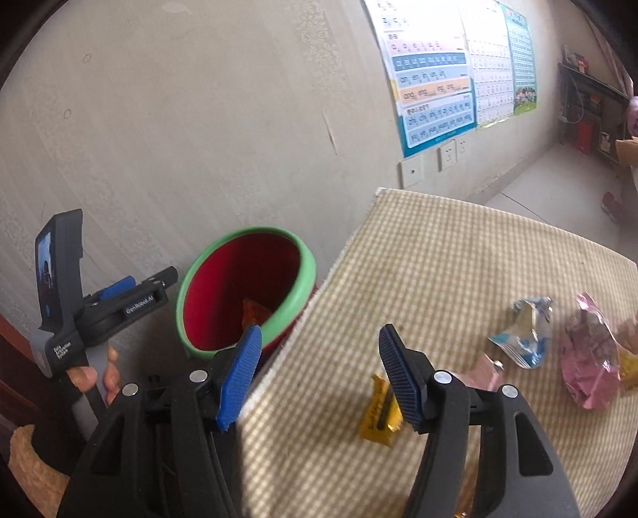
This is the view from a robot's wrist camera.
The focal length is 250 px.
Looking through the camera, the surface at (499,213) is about 12.1 in away.
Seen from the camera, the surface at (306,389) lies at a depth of 9.7 in.
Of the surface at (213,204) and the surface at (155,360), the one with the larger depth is the surface at (155,360).
